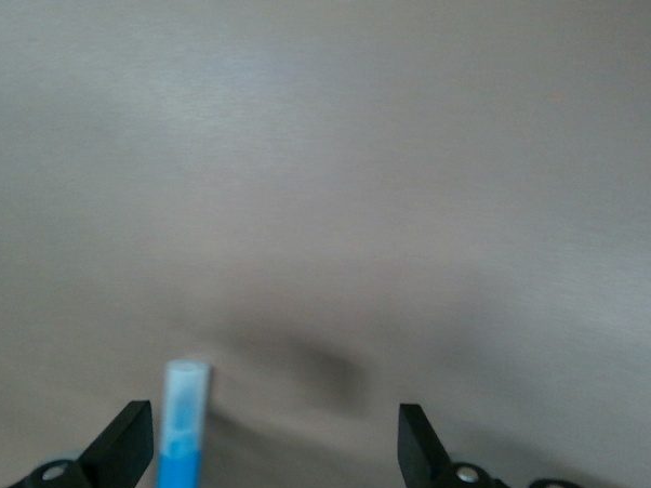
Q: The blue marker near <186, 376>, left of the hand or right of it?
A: left
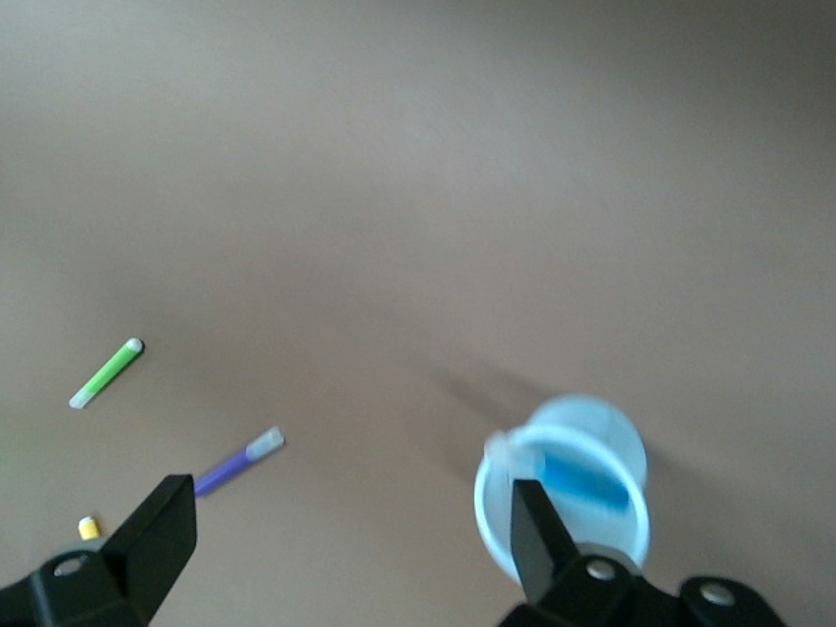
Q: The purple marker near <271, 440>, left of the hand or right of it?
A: left
